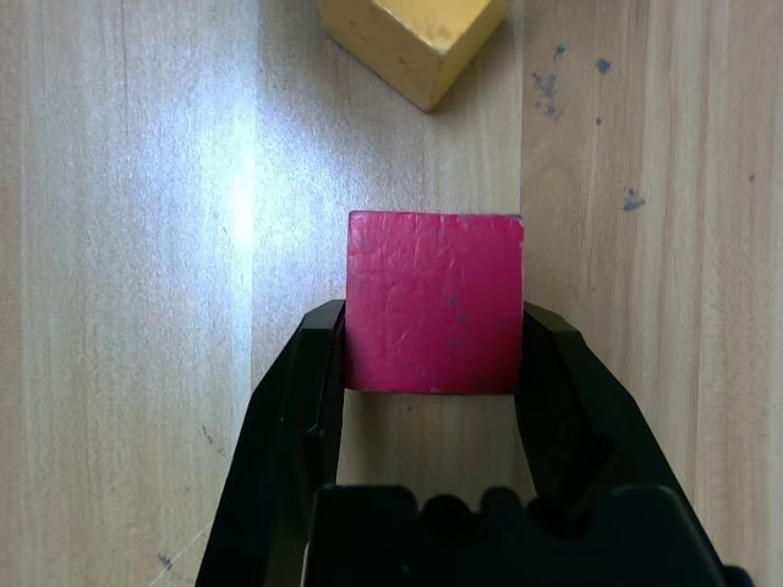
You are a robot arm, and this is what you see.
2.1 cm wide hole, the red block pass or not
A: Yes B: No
B
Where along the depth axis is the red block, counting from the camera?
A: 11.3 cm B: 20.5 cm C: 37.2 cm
A
